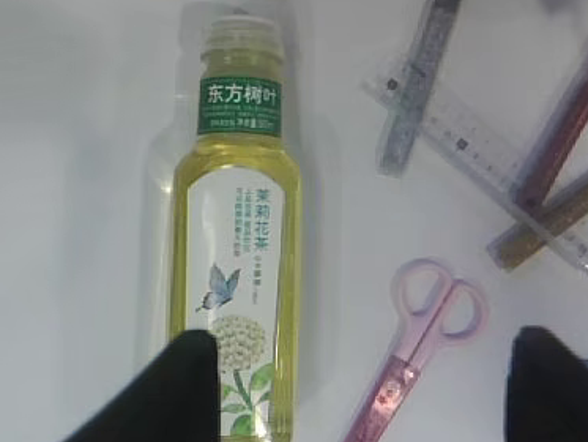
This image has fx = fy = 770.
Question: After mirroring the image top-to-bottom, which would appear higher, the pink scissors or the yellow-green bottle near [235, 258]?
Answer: the pink scissors

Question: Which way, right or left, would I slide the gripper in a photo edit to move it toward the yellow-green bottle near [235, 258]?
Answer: left

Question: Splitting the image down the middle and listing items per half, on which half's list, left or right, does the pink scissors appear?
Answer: right

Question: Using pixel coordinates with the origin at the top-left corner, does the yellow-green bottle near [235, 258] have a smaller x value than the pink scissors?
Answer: yes

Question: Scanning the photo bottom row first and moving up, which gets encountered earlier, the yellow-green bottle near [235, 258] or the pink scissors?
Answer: the pink scissors

